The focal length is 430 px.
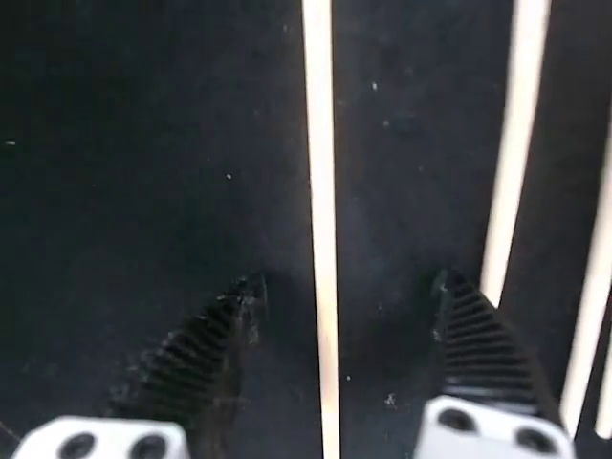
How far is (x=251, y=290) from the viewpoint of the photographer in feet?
0.390

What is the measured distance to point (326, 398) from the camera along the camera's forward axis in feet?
0.495

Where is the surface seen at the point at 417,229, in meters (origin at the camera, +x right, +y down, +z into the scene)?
(0.032, 0.002, 0.118)

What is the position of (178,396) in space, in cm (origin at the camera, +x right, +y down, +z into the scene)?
(-2.4, 3.4, 8.5)

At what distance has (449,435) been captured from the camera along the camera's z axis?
0.232ft

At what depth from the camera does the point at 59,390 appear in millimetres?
152

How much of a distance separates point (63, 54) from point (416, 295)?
0.364ft

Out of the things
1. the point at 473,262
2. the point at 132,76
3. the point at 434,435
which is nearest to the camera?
the point at 434,435

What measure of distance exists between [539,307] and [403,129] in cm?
7.1

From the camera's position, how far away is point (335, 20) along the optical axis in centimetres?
9.5

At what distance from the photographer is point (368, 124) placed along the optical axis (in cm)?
10.5

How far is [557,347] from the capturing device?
13.7 centimetres

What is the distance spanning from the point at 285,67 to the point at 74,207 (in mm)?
68

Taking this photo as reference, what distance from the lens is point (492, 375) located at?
84mm

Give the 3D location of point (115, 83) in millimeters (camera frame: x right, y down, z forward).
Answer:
(-43, -33, 102)

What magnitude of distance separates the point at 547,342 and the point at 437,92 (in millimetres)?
89

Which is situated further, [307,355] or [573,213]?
[307,355]

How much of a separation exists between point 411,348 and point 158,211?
0.088m

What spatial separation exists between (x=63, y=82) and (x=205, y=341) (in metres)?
0.069

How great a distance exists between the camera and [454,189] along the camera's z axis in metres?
0.113

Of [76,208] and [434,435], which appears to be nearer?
[434,435]

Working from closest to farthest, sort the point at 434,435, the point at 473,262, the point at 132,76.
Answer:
1. the point at 434,435
2. the point at 132,76
3. the point at 473,262
